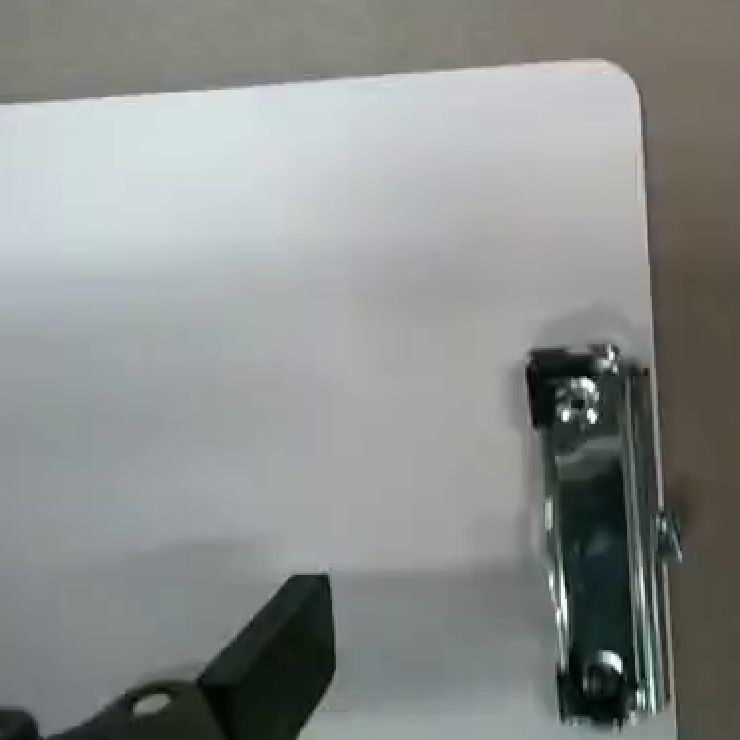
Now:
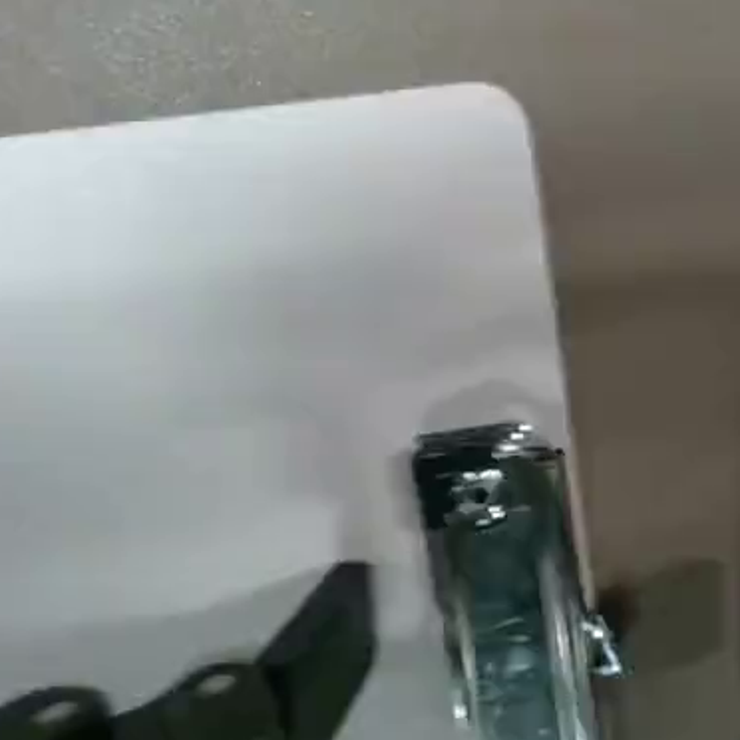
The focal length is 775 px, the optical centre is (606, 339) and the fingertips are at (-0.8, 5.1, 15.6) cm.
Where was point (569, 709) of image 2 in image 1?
[638, 585]
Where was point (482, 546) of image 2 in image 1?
[577, 445]
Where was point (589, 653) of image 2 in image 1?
[658, 543]
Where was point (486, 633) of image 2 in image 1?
[573, 520]
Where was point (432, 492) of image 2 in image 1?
[541, 395]
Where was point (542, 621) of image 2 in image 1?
[622, 509]
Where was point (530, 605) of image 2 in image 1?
[613, 495]
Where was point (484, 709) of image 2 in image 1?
[568, 583]
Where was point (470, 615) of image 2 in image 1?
[562, 505]
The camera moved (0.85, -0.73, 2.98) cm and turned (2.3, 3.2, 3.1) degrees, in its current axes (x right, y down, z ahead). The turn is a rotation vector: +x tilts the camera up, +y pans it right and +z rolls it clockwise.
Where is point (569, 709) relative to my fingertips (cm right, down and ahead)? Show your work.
Same point in image 1: (638, 585)
Lens distortion: small
Without the rotation = (638, 585) rotated by (-2.3, -3.2, -3.1) degrees = (609, 618)
Disparity in y = 618 − 709 = -91 px
Pixels from centre = 618 − 339 = 279 px
Depth = (focal length × move down − pixels from centre × move ahead) / disparity = (775 × (-0.73) − 279 × 2.98) / (-91) = (-565.75 − 831.42) / (-91) = -1397.17 / (-91) = 15.4 cm
Right of the camera = (x − centre x) × depth / focal length = (569 − 606) × 15.4 / 775 = -0.7 cm
Down from the camera = (y − centre y) × depth / focal length = (709 − 339) × 15.4 / 775 = 7.4 cm
From the fingertips = (right, down, depth) − fingertips = (-0.7, 7.4, 15.4) − (-0.8, 5.1, 15.6) = (0.1, 2.3, -0.2) cm
Between the fingers? no
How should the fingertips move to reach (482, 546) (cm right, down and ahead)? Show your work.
Same point in image 1: (577, 445)
Lens distortion: small
Without the rotation = (577, 445) rotated by (-2.3, -3.2, -3.1) degrees = (540, 480)
Disparity in y = 480 − 546 = -66 px
Pixels from centre = 480 − 339 = 141 px
Depth = (focal length × move down − pixels from centre × move ahead) / disparity = (775 × (-0.73) − 141 × 2.98) / (-66) = (-565.75 − 420.18) / (-66) = -985.93 / (-66) = 14.9 cm
Right of the camera = (x − centre x) × depth / focal length = (482 − 606) × 14.9 / 775 = -2.4 cm
Down from the camera = (y − centre y) × depth / focal length = (546 − 339) × 14.9 / 775 = 4.0 cm
From the fingertips = (right, down, depth) − fingertips = (-2.4, 4.0, 14.9) − (-0.8, 5.1, 15.6) = (-1.6, -1.1, -0.7) cm
Between the fingers? maybe
